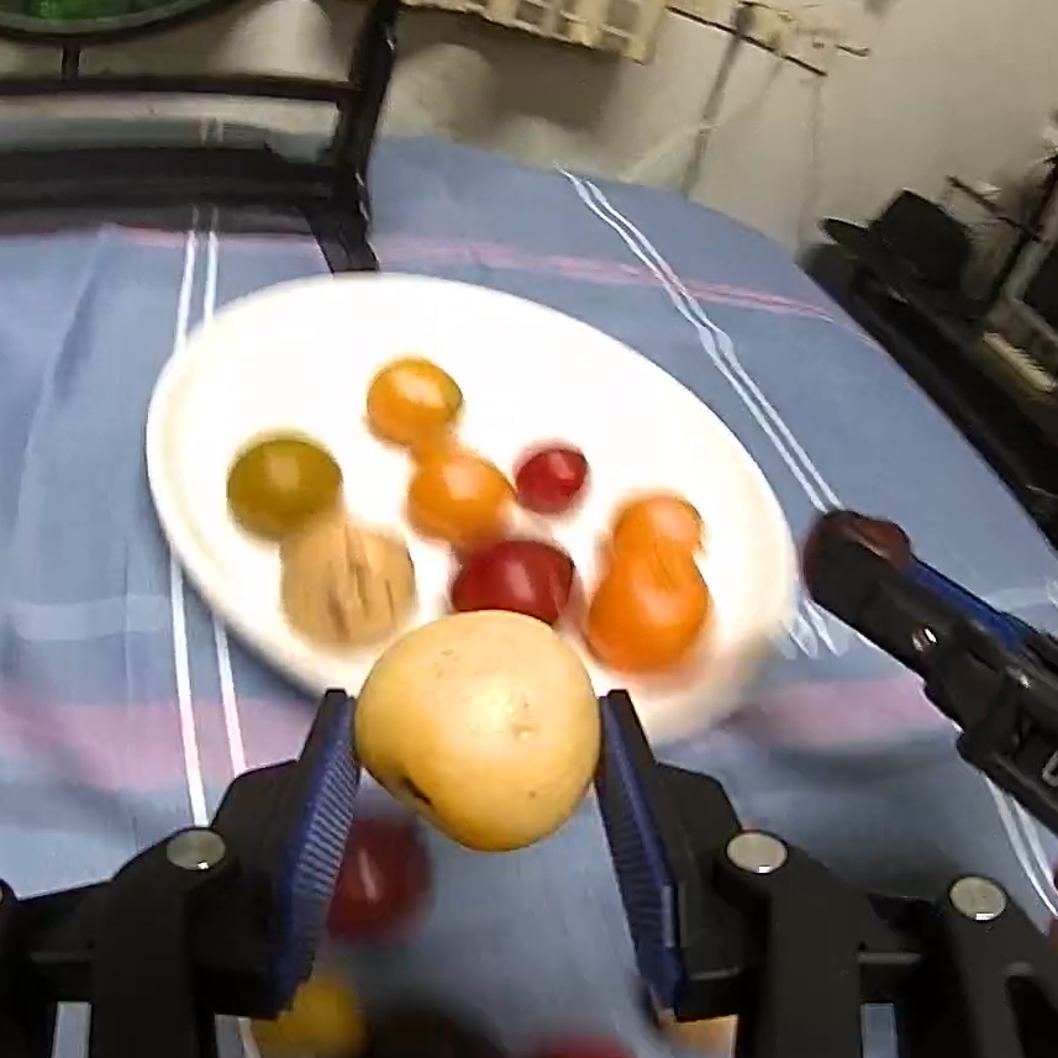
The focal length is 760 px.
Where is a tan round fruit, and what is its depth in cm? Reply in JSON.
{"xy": [480, 732], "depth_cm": 10.8}
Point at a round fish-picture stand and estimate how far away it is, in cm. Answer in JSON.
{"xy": [124, 182], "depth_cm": 37.0}
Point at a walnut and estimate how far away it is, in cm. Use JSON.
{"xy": [346, 583], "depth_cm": 21.7}
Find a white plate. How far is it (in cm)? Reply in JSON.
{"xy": [252, 348], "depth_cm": 30.8}
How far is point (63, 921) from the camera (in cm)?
6.5
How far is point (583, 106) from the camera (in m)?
1.039
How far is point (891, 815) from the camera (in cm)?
24.2
